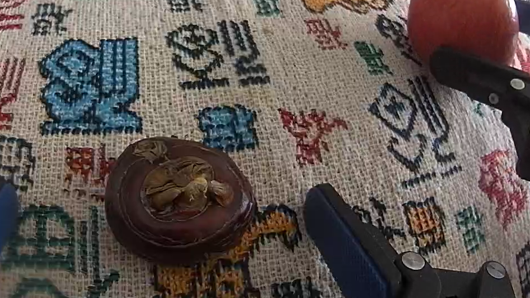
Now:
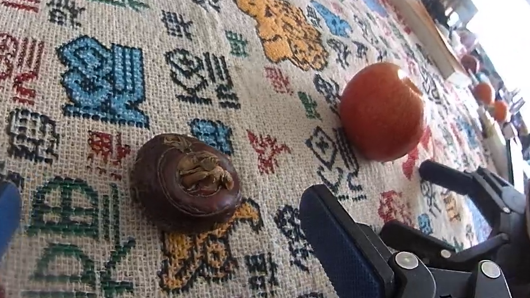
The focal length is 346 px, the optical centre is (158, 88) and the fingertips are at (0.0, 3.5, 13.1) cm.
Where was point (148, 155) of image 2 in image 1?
[118, 171]
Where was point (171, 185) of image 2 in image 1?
[135, 210]
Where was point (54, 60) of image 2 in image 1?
[34, 76]
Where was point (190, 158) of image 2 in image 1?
[162, 170]
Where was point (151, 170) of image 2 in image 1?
[114, 190]
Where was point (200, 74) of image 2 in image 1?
[213, 49]
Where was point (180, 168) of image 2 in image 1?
[146, 186]
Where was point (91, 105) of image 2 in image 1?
[72, 117]
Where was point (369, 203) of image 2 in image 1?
[465, 176]
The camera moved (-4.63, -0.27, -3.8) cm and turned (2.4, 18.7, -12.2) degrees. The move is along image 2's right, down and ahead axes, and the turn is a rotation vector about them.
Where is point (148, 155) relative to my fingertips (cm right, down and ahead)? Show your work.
Same point in image 1: (118, 171)
Lens distortion: small
Without the rotation = (118, 171) rotated by (-2.4, -18.7, 12.2) degrees = (-27, 172)
Shift in x = -27 - 148 = -175 px
Pixels from centre = -27 - 158 = -185 px
Depth = (focal length * move right - pixels from centre * move ahead) / shift = (346 * (-4.63) - (-185) * (-3.8)) / (-175) = (-1601.98 - 703) / (-175) = -2304.98 / (-175) = 13.2 cm
Right of the camera = (x - centre x) * depth / focal length = (148 - 158) * 13.2 / 346 = -0.4 cm
Down from the camera = (y - centre y) * depth / focal length = (155 - 88) * 13.2 / 346 = 2.6 cm
Offset = (right, down, depth) - fingertips = (-0.4, 2.6, 13.2) - (0.0, 3.5, 13.1) = (-0.4, -0.9, 0.1) cm
Would closing now pinch that exact spot? yes
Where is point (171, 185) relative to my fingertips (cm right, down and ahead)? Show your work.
Same point in image 1: (135, 210)
Lens distortion: small
Without the rotation = (135, 210) rotated by (-2.4, -18.7, 12.2) degrees = (-17, 218)
Shift in x = -17 - 171 = -188 px
Pixels from centre = -17 - 158 = -175 px
Depth = (focal length * move right - pixels from centre * move ahead) / shift = (346 * (-4.63) - (-175) * (-3.8)) / (-188) = (-1601.98 - 665) / (-188) = -2266.98 / (-188) = 12.1 cm
Right of the camera = (x - centre x) * depth / focal length = (171 - 158) * 12.1 / 346 = 0.5 cm
Down from the camera = (y - centre y) * depth / focal length = (185 - 88) * 12.1 / 346 = 3.4 cm
Offset = (right, down, depth) - fingertips = (0.5, 3.4, 12.1) - (0.0, 3.5, 13.1) = (0.5, -0.1, -1.0) cm
Would closing now pinch that exact spot? yes
